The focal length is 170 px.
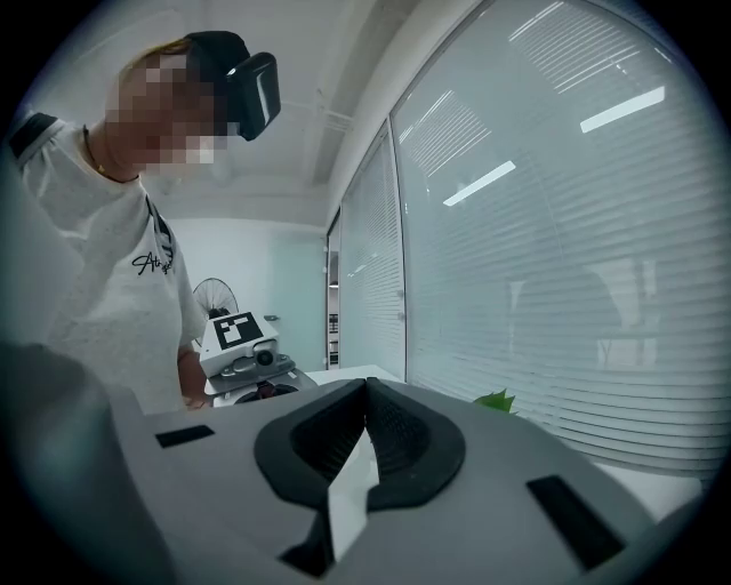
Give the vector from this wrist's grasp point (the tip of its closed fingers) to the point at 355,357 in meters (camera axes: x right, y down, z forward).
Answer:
(-0.084, 0.403, 1.132)

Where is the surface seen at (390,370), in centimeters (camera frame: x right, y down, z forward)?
(10.5, 35.9, 78.3)

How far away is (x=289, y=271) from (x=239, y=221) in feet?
3.72

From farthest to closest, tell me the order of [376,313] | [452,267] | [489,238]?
[376,313], [452,267], [489,238]

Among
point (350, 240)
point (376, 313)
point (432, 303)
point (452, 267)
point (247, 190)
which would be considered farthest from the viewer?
point (247, 190)

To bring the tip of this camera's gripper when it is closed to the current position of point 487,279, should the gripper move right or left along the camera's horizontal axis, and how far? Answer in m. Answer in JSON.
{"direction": "right", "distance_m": 0.311}

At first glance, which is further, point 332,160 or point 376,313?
point 332,160

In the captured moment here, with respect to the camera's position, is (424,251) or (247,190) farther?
(247,190)

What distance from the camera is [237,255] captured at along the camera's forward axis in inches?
82.99

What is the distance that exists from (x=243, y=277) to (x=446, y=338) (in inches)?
102.16

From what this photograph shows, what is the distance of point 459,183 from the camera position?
0.45m

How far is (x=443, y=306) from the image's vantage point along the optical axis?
528 millimetres

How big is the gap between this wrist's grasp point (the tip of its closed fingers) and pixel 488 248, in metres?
0.45

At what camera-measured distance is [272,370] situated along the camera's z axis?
0.17 meters

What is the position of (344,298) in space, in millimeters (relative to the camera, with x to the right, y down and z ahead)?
(-213, 30, 1546)

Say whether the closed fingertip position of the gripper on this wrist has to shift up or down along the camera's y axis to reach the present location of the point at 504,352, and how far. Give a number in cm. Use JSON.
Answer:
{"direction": "down", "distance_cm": 8.2}

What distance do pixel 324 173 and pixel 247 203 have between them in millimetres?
1376

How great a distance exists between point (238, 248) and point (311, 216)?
48.15 inches

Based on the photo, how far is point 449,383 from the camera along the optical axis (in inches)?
18.98

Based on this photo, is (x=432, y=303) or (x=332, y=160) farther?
(x=332, y=160)

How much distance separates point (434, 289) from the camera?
0.57m

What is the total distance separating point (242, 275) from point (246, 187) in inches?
58.25

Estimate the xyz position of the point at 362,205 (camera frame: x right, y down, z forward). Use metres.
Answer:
(-0.040, -0.675, 1.203)

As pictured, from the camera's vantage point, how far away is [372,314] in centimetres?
99.4

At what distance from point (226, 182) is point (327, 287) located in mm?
2487

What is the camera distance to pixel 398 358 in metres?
0.73

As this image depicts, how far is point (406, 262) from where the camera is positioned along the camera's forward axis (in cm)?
71.5
